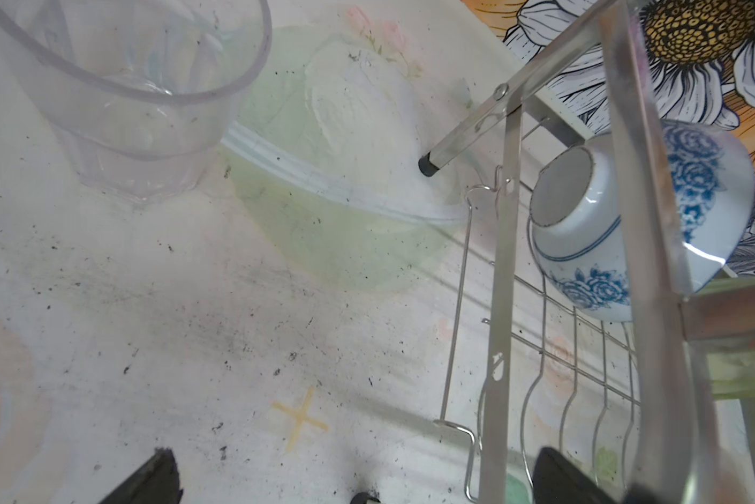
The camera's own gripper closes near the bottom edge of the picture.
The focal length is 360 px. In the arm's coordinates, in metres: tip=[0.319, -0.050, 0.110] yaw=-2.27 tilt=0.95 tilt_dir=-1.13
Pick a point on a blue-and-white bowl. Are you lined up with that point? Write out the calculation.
Blue-and-white bowl: pixel (576, 239)
Spot straight below the gripper: (252, 448)
Gap right in the picture ~ 0.144 m
Gap up in the picture ~ 0.096 m
Picture right, in the arm's axes = (cos(yaw), sin(yaw)) = (cos(-2.27), sin(-2.27)) = (-0.644, -0.765)
Picture up, in the arm's axes = (-sin(yaw), cos(yaw)) = (0.765, -0.644)
Move = gap right * picture right + gap up * picture up = 0.144 * (-0.644, -0.765) + 0.096 * (0.765, -0.644) = (-0.019, -0.172) m
New position = tip + move = (0.319, -0.050) + (-0.019, -0.172) = (0.300, -0.222) m
Distance to move = sqrt((-0.019)**2 + (-0.172)**2) = 0.173 m
Lined up (within 0.02 m)? 0.173 >= 0.02, so no
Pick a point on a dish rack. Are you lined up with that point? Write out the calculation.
Dish rack: pixel (687, 324)
Spot straight below the gripper: (252, 448)
Gap right in the picture ~ 0.069 m
Gap up in the picture ~ 0.033 m
Picture right, in the arm's axes = (cos(yaw), sin(yaw)) = (cos(-2.27), sin(-2.27)) = (-0.644, -0.765)
Picture up, in the arm's axes = (-sin(yaw), cos(yaw)) = (0.765, -0.644)
Move = gap right * picture right + gap up * picture up = 0.069 * (-0.644, -0.765) + 0.033 * (0.765, -0.644) = (-0.019, -0.074) m
New position = tip + move = (0.319, -0.050) + (-0.019, -0.074) = (0.300, -0.124) m
Distance to move = sqrt((-0.019)**2 + (-0.074)**2) = 0.076 m
Lined up (within 0.02 m)? 0.076 >= 0.02, so no
